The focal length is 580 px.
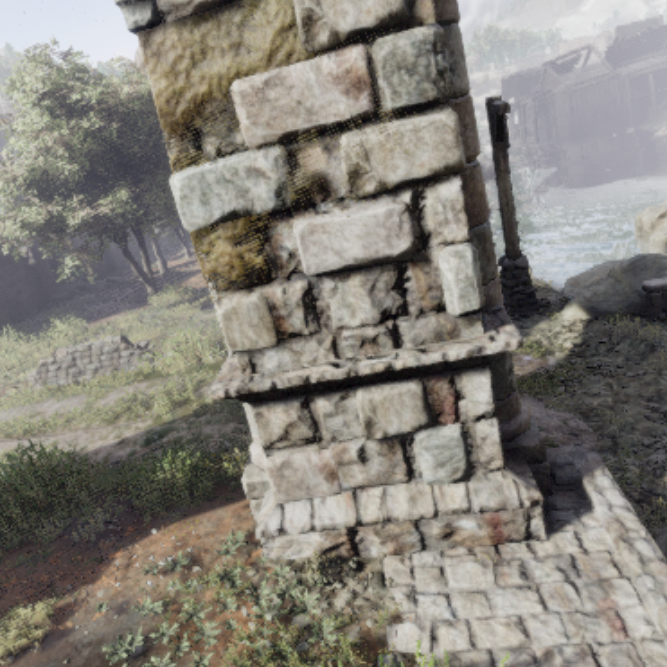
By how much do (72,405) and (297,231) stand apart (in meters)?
9.10

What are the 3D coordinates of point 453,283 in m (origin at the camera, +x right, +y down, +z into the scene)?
(1.09, -0.48, 5.40)

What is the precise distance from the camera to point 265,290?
564 cm

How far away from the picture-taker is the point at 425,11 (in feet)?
15.3

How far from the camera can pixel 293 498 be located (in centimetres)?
652

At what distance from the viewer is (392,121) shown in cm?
498

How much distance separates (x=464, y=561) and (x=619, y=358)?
601 cm

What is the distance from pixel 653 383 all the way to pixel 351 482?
18.9 feet

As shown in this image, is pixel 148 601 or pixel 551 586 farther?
pixel 148 601

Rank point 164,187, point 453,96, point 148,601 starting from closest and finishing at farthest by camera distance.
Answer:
point 453,96
point 148,601
point 164,187

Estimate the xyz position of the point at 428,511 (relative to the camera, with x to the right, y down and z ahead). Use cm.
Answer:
(98, 186, 626)

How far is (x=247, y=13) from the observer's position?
4685mm

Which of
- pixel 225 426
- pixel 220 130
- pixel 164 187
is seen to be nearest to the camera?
pixel 220 130

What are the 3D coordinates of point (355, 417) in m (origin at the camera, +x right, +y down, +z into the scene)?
(0.20, 0.87, 6.13)

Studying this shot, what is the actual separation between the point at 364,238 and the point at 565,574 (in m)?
3.79

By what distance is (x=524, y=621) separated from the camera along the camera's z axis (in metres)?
5.48

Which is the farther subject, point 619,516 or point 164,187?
point 164,187

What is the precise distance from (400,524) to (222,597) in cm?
206

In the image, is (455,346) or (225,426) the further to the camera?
(225,426)

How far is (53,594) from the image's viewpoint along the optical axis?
645 centimetres

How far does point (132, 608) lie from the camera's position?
610 centimetres

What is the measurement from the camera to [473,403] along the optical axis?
5983mm

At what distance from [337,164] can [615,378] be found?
6980 mm
